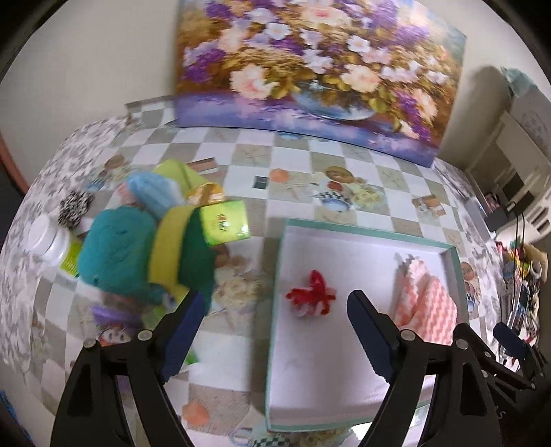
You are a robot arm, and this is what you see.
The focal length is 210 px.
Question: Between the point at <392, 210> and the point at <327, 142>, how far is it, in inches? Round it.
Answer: 7 in.

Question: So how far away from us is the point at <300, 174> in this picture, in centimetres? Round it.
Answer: 32 cm.

